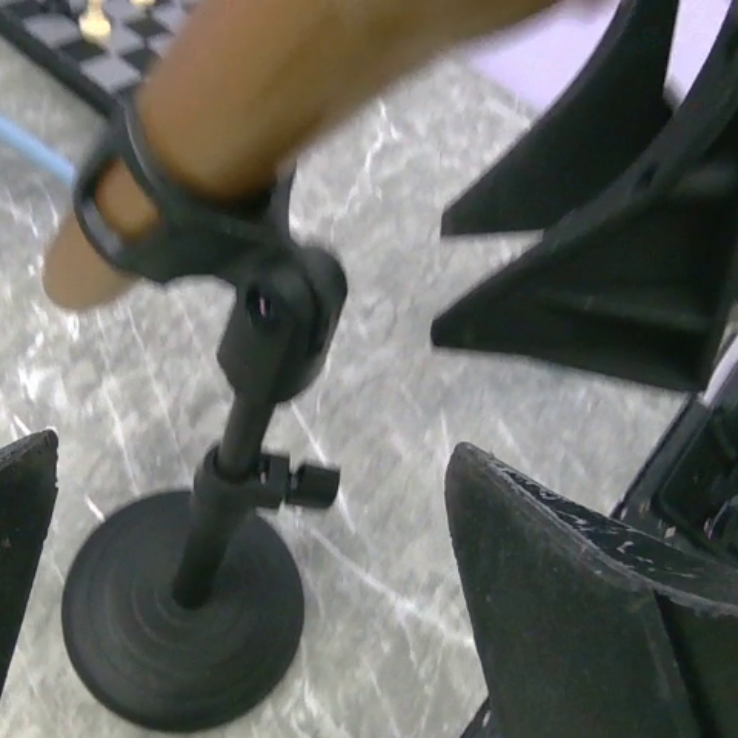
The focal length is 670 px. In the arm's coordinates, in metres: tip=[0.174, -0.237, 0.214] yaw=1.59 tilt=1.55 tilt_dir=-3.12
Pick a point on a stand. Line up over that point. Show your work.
Stand: at (182, 623)
Going straight down, the gripper lands at: (172, 667)
Gap right in the image ≈ 0.002 m
Gap up in the image ≈ 0.019 m
Image right, in the arm's axes = (cos(yaw), sin(yaw)) = (cos(1.59), sin(1.59)) = (-0.019, 1.000)
Image up, in the arm's axes = (-sin(yaw), cos(yaw)) = (-1.000, -0.019)
Move = gap right × image right + gap up × image up = 0.002 × (-0.019, 1.000) + 0.019 × (-1.000, -0.019) = (-0.019, 0.002) m
New position = tip + move = (0.174, -0.237) + (-0.019, 0.002) = (0.155, -0.235) m
Distance to move = √((-0.019)² + 0.002²) = 0.019 m
Lined up to begin with (within 0.02 m)? 0.019 < 0.02, so yes
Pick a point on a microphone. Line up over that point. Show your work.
Microphone: at (289, 77)
Going straight down, the gripper lands at: (172, 667)
Gap right in the image ≈ -0.008 m, after correcting for the viewing angle (in raw pixels, the point is right of the landing spot)
Gap up in the image ≈ 0.027 m
Image right, in the arm's axes = (cos(yaw), sin(yaw)) = (cos(1.59), sin(1.59)) = (-0.019, 1.000)
Image up, in the arm's axes = (-sin(yaw), cos(yaw)) = (-1.000, -0.019)
Move = gap right × image right + gap up × image up = -0.008 × (-0.019, 1.000) + 0.027 × (-1.000, -0.019) = (-0.027, -0.009) m
New position = tip + move = (0.174, -0.237) + (-0.027, -0.009) = (0.147, -0.246) m
Distance to move = √((-0.027)² + (-0.009)²) = 0.028 m
Lined up to begin with (within 0.02 m)? 0.028 ≥ 0.02, so no
